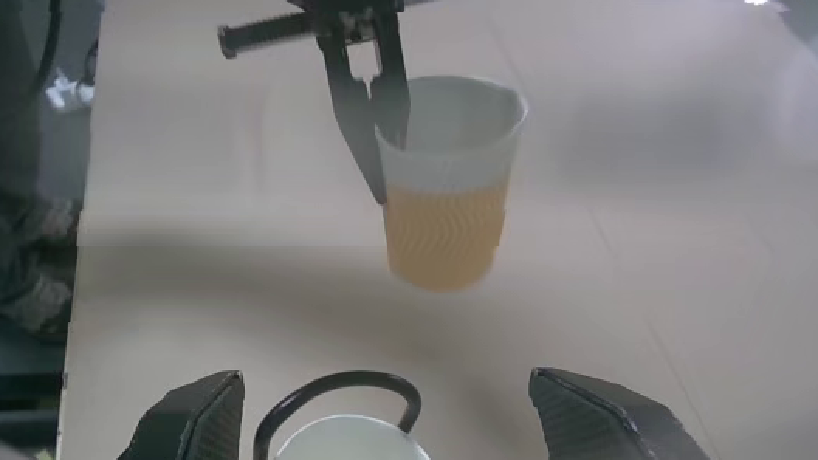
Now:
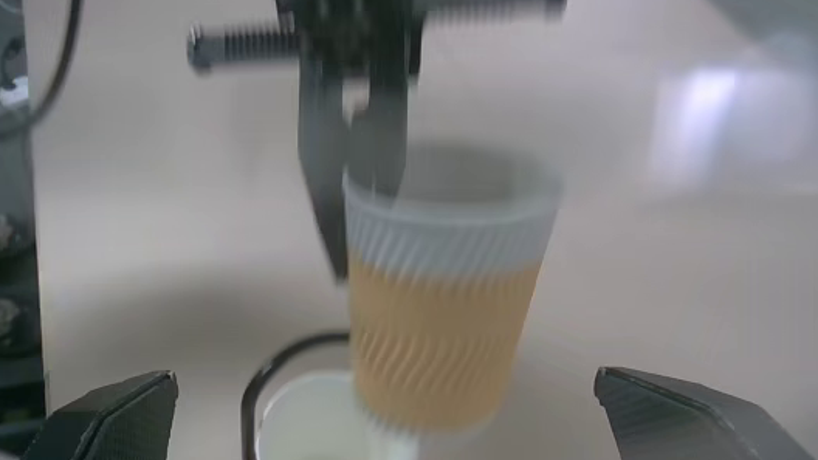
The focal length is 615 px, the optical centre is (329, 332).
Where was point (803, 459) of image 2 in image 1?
on the gripper
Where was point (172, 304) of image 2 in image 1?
[205, 318]
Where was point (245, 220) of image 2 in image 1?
[293, 239]
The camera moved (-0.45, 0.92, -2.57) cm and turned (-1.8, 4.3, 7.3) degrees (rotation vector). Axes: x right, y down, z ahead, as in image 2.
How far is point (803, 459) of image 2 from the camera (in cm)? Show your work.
Same point in image 1: it moves with the camera, so can't triangulate
Depth by eye ≈ 6.8 cm
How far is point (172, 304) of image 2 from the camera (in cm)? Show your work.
Same point in image 1: (205, 318)
Lens distortion: small
Without the rotation = (205, 318) rotated by (1.8, -4.3, -7.3) degrees = (154, 317)
Shift in x = 154 − 172 = -18 px
Pixels from centre = 154 − 329 = -175 px
Depth = (focal length × move right − pixels from centre × move ahead) / shift = (615 × (-0.45) − (-175) × (-2.57)) / (-18) = (-276.75 − 449.75) / (-18) = -726.5 / (-18) = 40.4 cm
